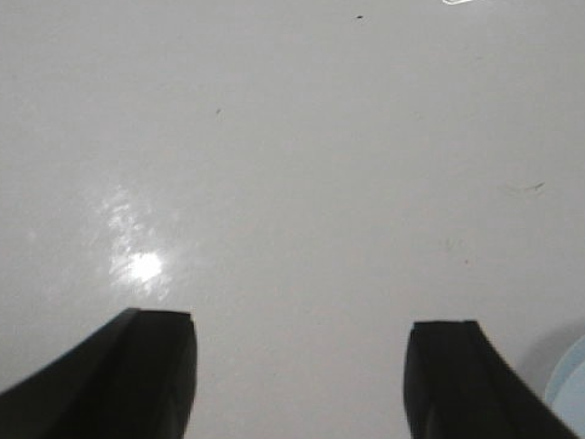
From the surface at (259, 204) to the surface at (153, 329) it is 344 millimeters.
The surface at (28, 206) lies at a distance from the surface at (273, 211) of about 180 millimeters.
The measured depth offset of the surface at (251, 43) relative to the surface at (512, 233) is 89 millimeters.
